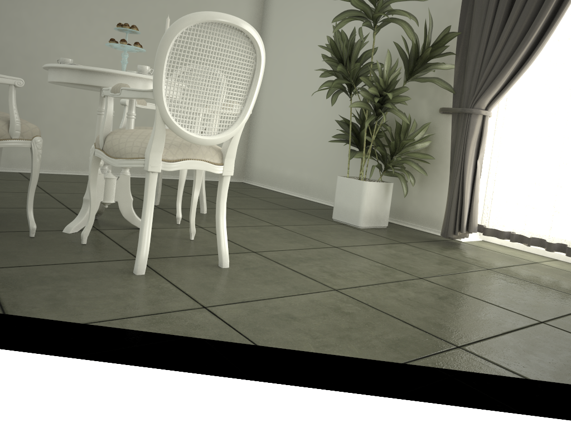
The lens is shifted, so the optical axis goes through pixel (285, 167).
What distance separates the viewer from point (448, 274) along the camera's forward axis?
257cm

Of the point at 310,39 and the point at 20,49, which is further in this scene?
the point at 310,39

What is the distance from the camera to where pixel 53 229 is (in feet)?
8.29

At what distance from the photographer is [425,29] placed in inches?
137

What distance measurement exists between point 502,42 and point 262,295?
2340 mm

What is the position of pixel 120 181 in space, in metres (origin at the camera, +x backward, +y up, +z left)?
(-2.69, -0.08, 0.91)

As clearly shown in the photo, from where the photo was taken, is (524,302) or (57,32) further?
(57,32)

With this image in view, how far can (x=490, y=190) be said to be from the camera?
3389 millimetres

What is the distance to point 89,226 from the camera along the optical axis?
2.30 meters

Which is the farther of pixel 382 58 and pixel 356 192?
pixel 382 58

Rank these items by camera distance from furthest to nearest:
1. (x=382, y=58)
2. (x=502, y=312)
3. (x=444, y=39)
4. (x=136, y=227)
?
(x=382, y=58)
(x=444, y=39)
(x=136, y=227)
(x=502, y=312)

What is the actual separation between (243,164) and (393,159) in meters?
2.67

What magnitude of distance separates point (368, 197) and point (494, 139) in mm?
969

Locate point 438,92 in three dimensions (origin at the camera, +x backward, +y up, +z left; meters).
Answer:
(-3.88, 0.59, -1.20)

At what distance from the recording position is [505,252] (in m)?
3.38

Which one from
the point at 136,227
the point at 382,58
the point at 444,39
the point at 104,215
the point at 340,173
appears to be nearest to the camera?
the point at 136,227

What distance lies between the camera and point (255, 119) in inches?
231

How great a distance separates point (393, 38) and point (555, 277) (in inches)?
93.1

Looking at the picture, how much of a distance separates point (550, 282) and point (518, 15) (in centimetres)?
165

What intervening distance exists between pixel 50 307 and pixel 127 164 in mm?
658

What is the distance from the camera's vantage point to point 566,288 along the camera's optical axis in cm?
257

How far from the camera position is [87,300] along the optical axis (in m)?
1.63

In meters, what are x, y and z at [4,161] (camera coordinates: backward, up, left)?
(-4.43, 0.05, 2.53)
